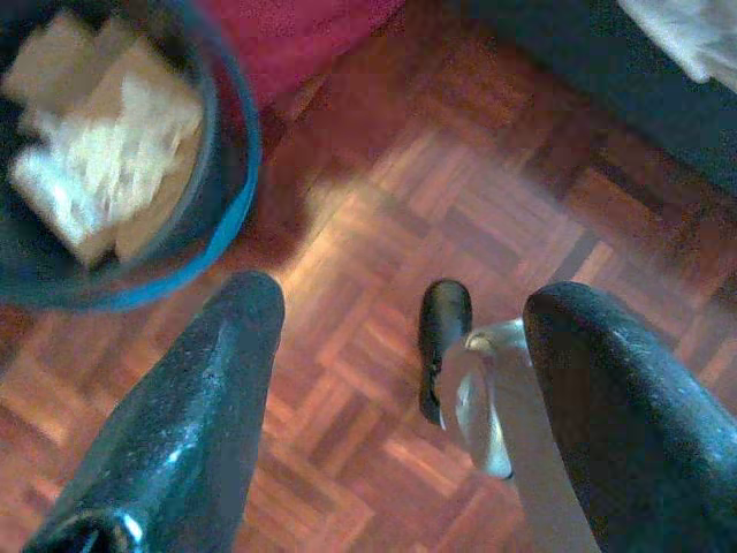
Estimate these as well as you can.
Depth estimate for the spot at pixel (461, 241), please. Give it in centimetres.
=> 64.4 cm.
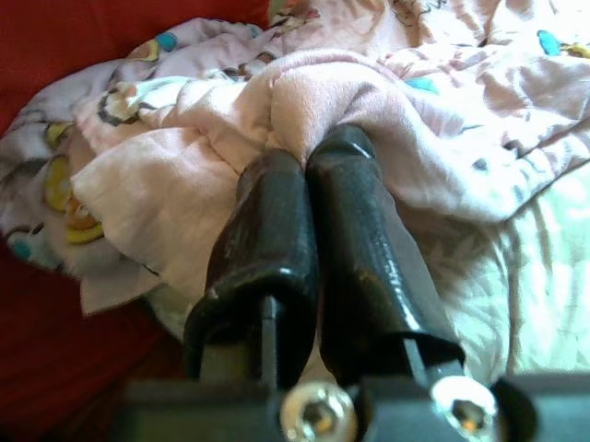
Depth estimate for the spot at pixel (103, 14), please. Give it in centimetres.
=> 49.2 cm.
